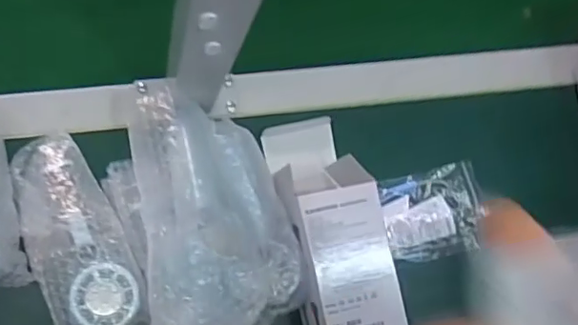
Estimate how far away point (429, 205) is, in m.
0.55
